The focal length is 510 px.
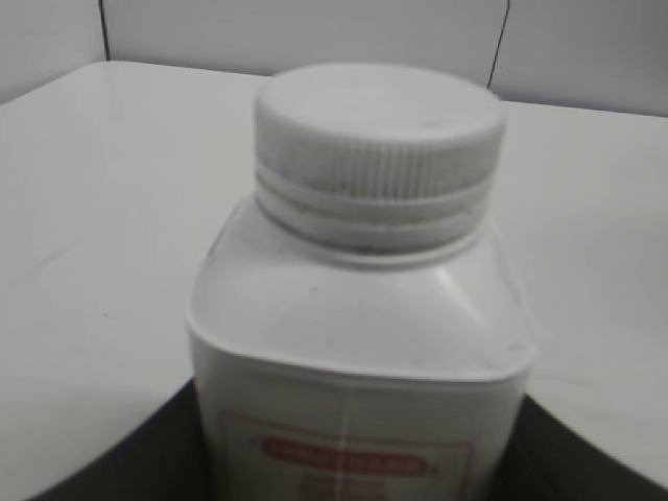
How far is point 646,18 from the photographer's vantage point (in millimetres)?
496

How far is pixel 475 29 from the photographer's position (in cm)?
53.5

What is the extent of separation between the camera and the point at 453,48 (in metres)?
0.546

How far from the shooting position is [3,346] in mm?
209

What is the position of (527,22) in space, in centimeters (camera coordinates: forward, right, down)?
(52.0, 19.2, -21.5)

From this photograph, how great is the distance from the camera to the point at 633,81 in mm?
531

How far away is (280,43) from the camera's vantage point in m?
0.548

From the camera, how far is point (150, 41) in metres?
0.538

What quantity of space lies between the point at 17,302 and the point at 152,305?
0.189 ft

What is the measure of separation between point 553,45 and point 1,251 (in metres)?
0.518

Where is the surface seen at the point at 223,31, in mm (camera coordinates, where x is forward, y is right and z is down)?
(543, -119, -215)

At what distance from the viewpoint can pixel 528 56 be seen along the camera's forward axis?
53.9 cm

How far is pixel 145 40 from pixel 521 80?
396mm

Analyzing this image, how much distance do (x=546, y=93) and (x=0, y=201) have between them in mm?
503
